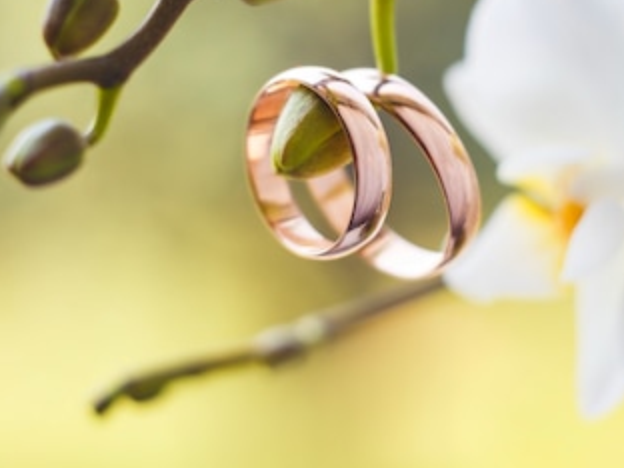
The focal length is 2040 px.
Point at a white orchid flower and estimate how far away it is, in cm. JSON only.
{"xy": [619, 171], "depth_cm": 23.9}
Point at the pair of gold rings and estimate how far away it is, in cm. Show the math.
Pixel: (365, 173)
Edges: (253, 103), (469, 239)
Apparent size = sqrt((469 - 253)^2 + (239 - 103)^2) = 255 px
Real size: about 2.4 cm
Depth = focal length * real size / apparent size = 2040 * 2.4 / 255 = 19.2 cm
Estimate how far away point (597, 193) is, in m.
0.238
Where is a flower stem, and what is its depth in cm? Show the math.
Pixel: (271, 343)
Edges: (95, 407), (443, 283)
Apparent size = sqrt((443 - 95)^2 + (407 - 283)^2) = 369 px
Real size: about 4.7 cm
Depth = focal length * real size / apparent size = 2040 * 4.7 / 369 = 26.0 cm
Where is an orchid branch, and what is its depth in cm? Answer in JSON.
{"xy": [157, 31], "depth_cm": 19.4}
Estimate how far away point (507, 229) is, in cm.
24.8
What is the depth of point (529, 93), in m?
0.241
